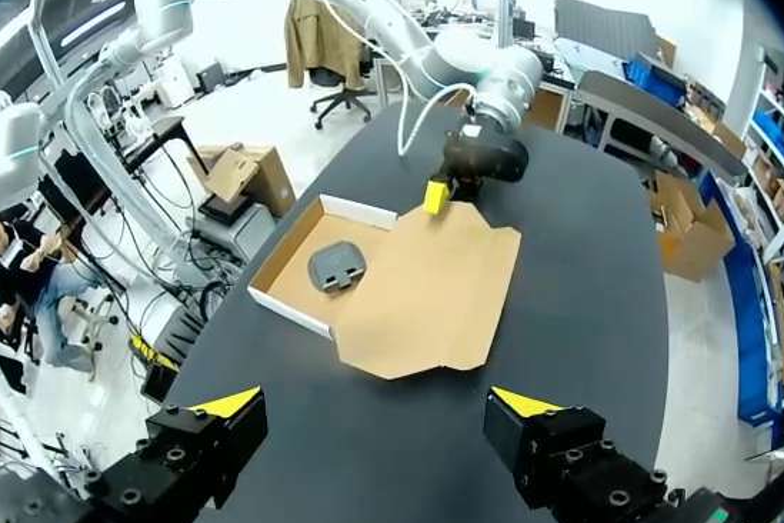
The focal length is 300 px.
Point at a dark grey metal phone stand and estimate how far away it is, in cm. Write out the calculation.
Position in the image: (336, 266)
Edges: (310, 278), (362, 255)
Span in pixels = sqrt((362 - 310)**2 + (278 - 255)**2) = 57 px
True span ~ 8.2 cm
Distance from the camera = focal length * true span / span in pixels = 300 * 8.2 / 57 = 43.2 cm
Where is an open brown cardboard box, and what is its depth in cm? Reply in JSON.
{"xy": [426, 292], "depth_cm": 34.0}
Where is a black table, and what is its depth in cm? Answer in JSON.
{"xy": [590, 263], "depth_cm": 39.6}
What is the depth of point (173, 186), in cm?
203.8
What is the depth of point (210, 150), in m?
1.279
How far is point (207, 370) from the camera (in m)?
0.372
